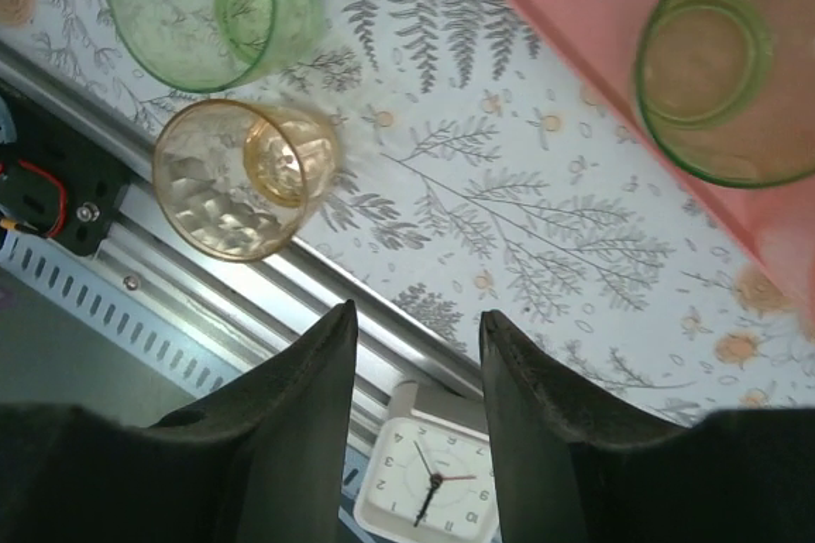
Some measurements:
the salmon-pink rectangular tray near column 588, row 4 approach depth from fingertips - 178 mm
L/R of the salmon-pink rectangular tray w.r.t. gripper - right
